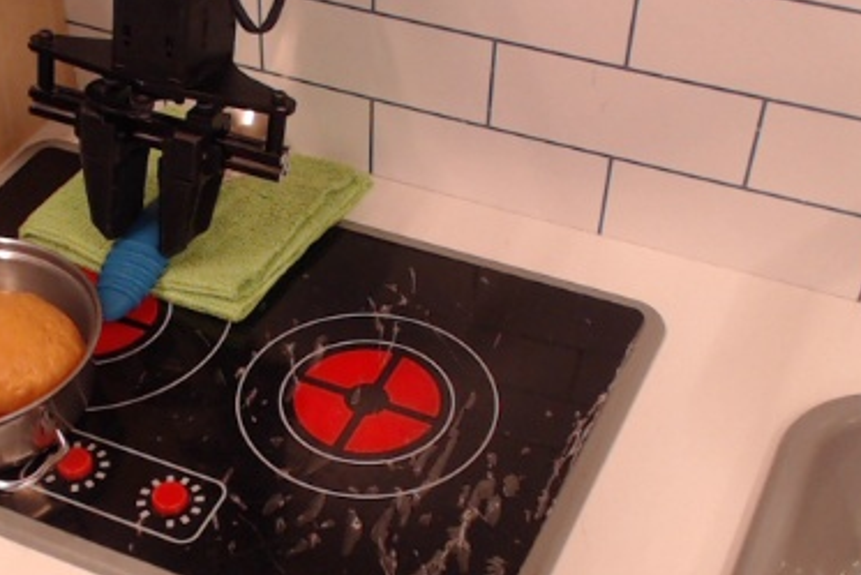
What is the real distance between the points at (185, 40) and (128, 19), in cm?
2.1
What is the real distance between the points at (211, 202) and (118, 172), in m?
0.04
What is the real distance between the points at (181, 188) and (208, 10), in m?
0.06
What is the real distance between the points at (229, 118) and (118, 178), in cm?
4.7
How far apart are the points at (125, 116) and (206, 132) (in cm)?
3.5
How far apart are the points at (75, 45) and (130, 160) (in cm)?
4.5
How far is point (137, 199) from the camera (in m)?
0.54
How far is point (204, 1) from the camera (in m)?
0.48
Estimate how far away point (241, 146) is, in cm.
49.5
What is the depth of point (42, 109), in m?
0.52
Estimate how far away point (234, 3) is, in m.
0.51
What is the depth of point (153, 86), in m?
0.48
